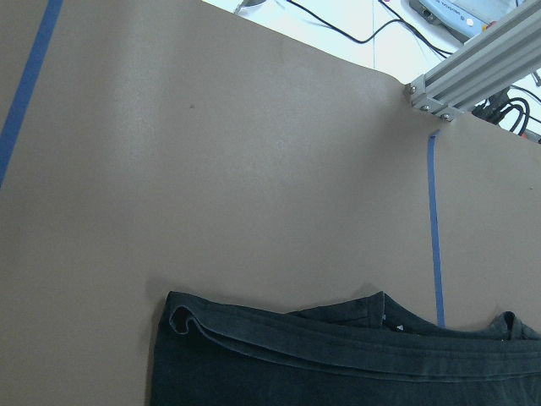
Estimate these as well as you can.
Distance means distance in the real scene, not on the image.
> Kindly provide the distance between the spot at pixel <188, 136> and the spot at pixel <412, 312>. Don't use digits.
twenty-seven centimetres
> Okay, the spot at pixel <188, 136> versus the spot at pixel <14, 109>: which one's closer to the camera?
the spot at pixel <14, 109>
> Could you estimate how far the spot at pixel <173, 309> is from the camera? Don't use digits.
twenty-seven centimetres
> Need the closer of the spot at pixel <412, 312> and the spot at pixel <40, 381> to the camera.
the spot at pixel <40, 381>
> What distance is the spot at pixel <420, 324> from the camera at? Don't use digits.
thirty-eight centimetres
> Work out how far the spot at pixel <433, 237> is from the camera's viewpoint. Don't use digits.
forty-two centimetres
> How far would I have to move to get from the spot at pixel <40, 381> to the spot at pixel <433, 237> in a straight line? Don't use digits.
thirty-seven centimetres
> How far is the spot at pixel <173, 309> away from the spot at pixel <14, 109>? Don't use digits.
eighteen centimetres
